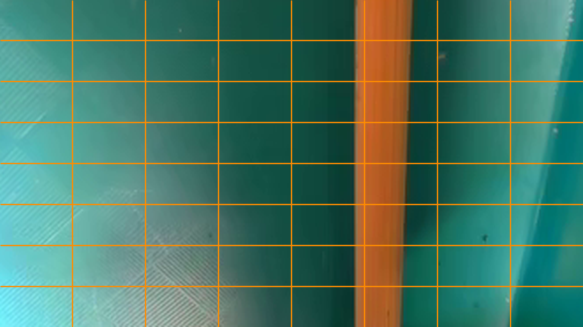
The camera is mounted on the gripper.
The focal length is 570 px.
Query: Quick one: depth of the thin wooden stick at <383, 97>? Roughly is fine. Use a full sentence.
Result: The z-distance from the camera to the thin wooden stick at <383, 97> is 7 cm.
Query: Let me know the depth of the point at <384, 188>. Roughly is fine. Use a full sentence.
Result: From the lens, the point at <384, 188> is about 8 cm away.
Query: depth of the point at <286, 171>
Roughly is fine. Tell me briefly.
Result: The point at <286, 171> sits 8 cm from the camera.
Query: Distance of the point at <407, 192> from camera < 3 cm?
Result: No.
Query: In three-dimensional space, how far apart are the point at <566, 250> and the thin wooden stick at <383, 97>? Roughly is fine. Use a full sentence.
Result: A string stretched from the point at <566, 250> to the thin wooden stick at <383, 97> would measure 3 cm.
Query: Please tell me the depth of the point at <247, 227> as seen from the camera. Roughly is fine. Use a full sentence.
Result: The camera sees the point at <247, 227> at a depth of 9 cm.
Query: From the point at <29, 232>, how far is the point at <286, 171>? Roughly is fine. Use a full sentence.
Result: The Euclidean distance from the point at <29, 232> to the point at <286, 171> measures 4 cm.
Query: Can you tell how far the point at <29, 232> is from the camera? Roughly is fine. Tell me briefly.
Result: The point at <29, 232> sits 9 cm from the camera.
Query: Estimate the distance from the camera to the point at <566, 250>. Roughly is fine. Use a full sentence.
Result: The estimated depth of the point at <566, 250> from the camera is 8 cm.
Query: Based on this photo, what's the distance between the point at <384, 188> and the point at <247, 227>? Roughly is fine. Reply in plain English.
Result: Straight-line distance, the point at <384, 188> to the point at <247, 227>: 2 cm.
